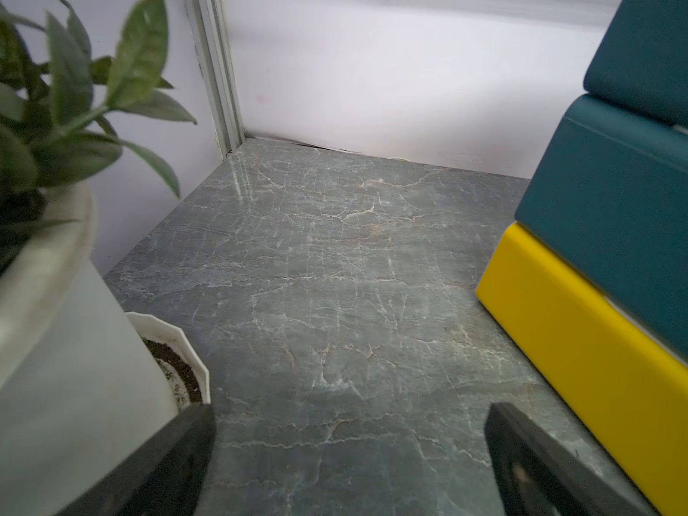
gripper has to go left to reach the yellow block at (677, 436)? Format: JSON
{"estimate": false}
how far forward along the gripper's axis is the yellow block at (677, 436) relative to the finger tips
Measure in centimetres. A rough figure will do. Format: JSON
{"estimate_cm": 2}
